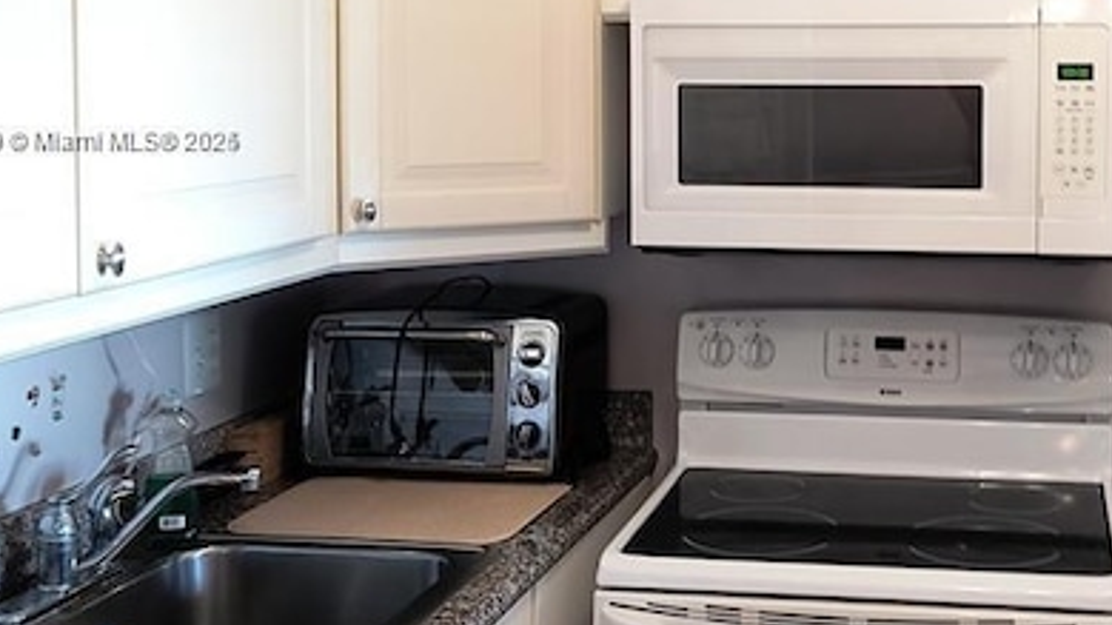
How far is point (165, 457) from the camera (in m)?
2.16
